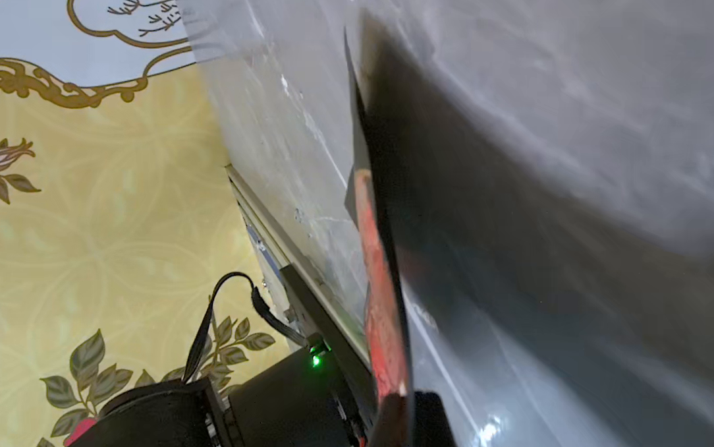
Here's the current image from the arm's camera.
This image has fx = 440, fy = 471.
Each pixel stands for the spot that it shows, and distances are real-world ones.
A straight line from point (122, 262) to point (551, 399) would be 0.508 meters long.
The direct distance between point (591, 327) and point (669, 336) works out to 0.015 meters.
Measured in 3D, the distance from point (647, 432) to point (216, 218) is 0.515 meters.
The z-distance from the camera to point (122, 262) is 0.516 meters.
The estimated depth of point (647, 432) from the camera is 0.076 meters.
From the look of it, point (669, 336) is 0.064 meters from the camera.
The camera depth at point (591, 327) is 0.078 meters.
